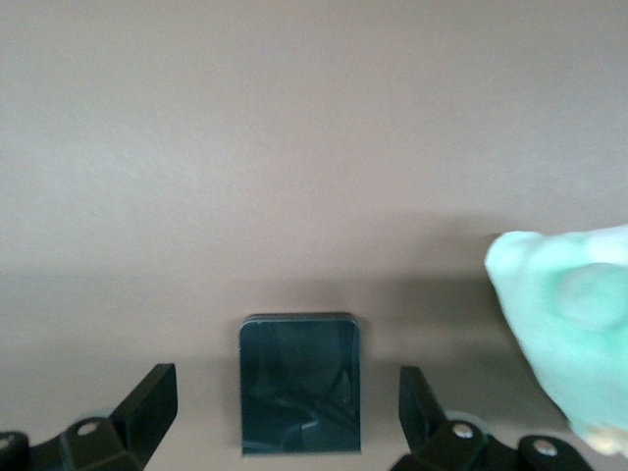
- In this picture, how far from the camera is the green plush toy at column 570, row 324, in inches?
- ~6.6 inches
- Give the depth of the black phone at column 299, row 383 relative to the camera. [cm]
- ~22.6 centimeters
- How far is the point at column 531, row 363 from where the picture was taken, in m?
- ~0.218 meters
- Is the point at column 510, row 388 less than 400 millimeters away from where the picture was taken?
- yes
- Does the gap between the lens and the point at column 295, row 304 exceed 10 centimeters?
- yes
